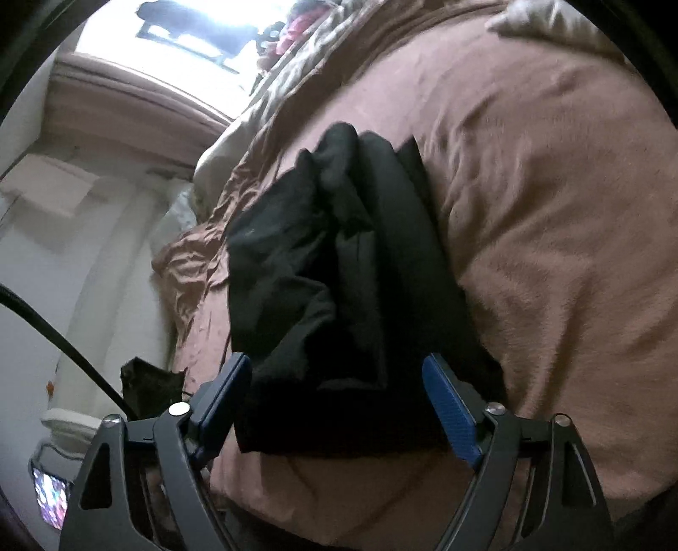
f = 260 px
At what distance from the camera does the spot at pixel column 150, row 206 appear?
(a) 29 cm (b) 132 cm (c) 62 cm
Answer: b
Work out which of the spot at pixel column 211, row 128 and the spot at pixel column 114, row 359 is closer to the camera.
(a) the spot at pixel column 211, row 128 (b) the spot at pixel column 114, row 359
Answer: b
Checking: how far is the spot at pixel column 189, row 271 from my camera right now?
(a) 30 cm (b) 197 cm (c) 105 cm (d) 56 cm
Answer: c
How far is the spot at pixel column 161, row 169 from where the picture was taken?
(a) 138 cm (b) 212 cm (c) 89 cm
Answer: a
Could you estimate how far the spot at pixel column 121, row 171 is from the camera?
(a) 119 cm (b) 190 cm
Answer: a
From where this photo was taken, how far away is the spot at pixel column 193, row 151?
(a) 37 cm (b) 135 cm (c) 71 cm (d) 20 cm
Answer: b
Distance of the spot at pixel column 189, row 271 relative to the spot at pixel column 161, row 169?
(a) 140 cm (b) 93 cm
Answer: b
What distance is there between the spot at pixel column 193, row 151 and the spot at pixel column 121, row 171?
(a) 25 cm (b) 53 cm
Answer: b
